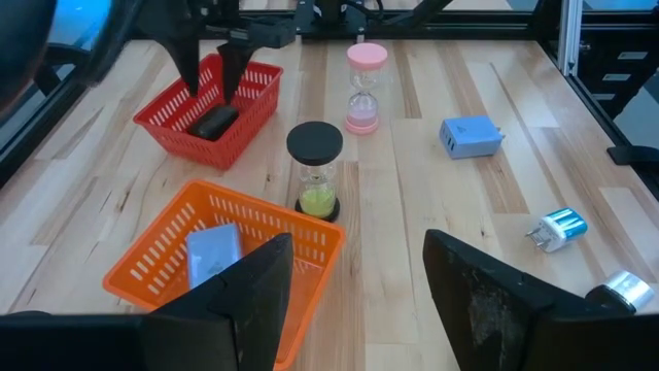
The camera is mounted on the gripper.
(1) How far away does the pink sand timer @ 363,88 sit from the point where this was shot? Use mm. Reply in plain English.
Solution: It's 388 mm away.
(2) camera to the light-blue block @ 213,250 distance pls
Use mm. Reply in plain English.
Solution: The depth is 288 mm.
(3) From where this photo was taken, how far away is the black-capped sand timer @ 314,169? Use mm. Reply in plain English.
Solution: The depth is 290 mm.
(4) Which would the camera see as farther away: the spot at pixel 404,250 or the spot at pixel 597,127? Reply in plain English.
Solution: I think the spot at pixel 597,127.
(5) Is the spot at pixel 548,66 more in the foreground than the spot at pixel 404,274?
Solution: Nope
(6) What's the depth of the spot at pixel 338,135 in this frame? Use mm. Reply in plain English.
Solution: Roughly 278 mm from the viewpoint.
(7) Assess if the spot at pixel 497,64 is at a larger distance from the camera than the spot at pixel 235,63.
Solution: Yep
